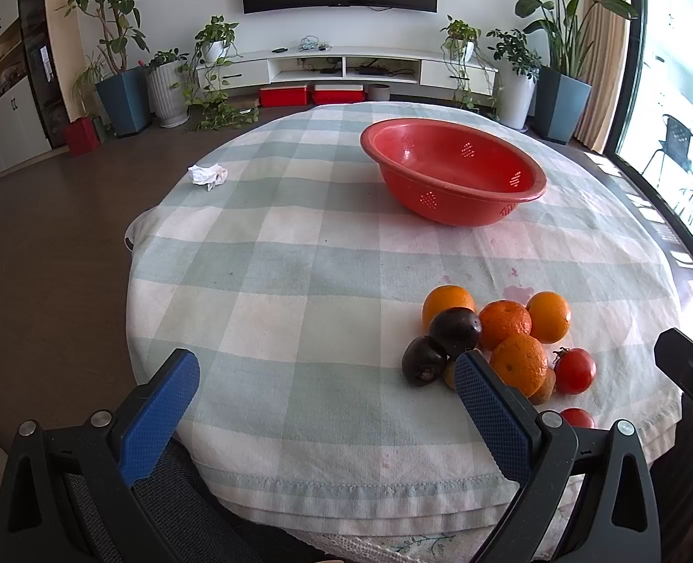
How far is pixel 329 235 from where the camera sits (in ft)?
0.890

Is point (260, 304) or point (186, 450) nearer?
point (186, 450)

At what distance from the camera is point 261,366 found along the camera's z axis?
0.186 meters

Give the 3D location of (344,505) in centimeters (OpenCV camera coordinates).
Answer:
(0.1, 11.5, 12.9)

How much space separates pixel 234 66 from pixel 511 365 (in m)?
2.176

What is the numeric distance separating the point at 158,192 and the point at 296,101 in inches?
47.84

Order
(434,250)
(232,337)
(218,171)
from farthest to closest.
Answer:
1. (218,171)
2. (434,250)
3. (232,337)

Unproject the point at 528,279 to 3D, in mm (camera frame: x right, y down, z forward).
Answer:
(163, 0, 242)

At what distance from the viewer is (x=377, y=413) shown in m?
0.166

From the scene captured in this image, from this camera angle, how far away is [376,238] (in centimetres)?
27.1

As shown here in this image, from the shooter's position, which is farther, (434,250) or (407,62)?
(407,62)

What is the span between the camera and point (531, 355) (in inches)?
5.77

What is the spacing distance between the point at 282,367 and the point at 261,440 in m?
0.050

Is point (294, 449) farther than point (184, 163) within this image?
No

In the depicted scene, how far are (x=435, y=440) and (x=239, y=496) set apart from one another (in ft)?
0.364

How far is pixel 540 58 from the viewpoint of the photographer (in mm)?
1365

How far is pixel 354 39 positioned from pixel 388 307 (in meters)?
2.295

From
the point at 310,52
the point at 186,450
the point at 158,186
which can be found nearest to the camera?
the point at 186,450

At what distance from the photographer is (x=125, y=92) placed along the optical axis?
151.3 cm

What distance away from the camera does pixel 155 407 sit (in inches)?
2.80

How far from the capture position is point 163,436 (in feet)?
0.235

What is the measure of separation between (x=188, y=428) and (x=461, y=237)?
0.269m

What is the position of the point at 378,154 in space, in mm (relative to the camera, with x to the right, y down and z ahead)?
(28, -109, 251)
